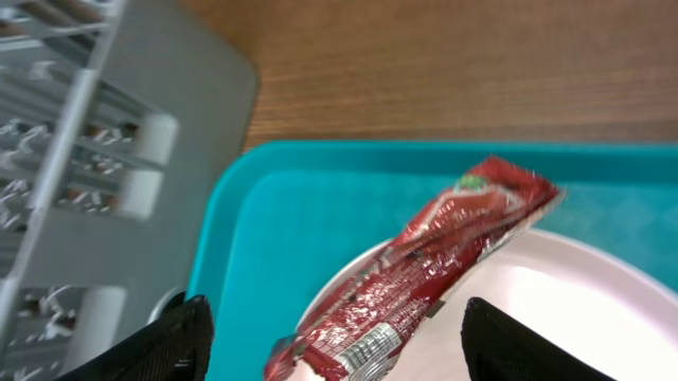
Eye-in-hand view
Which direction and how far sideways to align the fingertips with the red snack wrapper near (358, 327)?

right: 0.9 centimetres

I'm the arm. In my wrist camera, how far is the red snack wrapper above or below where I'm pointing?

down: 3.5 centimetres

How far must the jaws travel forward to reach the level of the red snack wrapper?

about 2.9 centimetres

